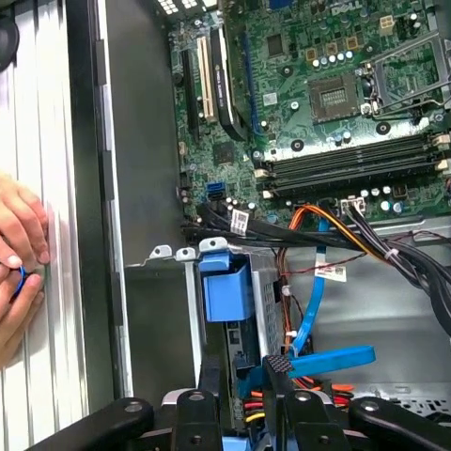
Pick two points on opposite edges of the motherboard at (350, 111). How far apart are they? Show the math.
True size: about 25.1 cm
Opposite edges: (175, 113), (447, 110)
Size in pixels = sqrt((447 - 175)^2 + (113 - 110)^2) = 272 px
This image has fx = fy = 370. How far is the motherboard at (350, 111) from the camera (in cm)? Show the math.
Depth = focal length * true size / size in pixels = 370 * 25.1 / 272 = 34.1 cm
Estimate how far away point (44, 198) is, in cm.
46.2
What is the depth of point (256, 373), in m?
0.163
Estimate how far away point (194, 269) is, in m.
0.224
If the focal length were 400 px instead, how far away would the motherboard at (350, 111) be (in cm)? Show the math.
Depth = focal length * true size / size in pixels = 400 * 25.1 / 272 = 36.9 cm
